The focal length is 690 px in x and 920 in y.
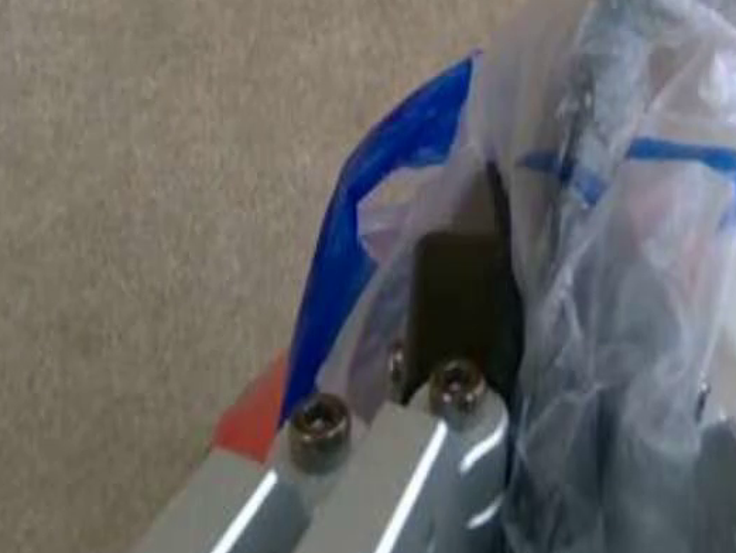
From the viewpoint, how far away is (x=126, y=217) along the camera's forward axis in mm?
440

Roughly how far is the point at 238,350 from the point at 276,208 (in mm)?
77

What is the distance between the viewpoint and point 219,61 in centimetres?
47.9

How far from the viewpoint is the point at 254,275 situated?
47.0cm

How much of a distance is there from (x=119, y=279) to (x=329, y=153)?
0.511ft

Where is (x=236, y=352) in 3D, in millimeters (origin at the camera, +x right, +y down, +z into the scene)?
(-81, 36, 457)

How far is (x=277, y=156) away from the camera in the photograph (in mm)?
488

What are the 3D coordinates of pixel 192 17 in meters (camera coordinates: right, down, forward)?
(-0.115, -0.131, 0.476)

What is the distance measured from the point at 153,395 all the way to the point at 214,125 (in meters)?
0.14

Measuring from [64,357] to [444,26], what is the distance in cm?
34.0

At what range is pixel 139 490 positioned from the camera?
42.1 centimetres

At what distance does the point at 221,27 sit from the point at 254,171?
7.9 cm

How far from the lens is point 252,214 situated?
47.4 centimetres

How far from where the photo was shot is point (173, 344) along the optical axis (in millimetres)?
441

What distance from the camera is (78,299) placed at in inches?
16.63

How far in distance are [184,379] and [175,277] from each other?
47mm

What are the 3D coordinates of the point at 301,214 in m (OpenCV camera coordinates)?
(-0.044, -0.033, 0.490)

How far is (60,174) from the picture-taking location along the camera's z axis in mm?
427
